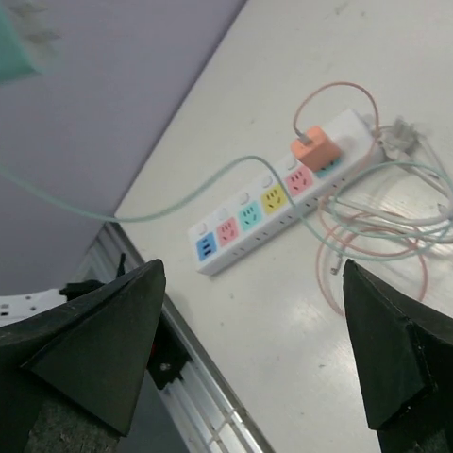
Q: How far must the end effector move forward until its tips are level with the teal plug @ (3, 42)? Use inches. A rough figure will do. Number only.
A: 3
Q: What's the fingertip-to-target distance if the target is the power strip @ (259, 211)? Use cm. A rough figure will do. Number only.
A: 35
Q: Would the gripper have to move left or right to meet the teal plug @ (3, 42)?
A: left
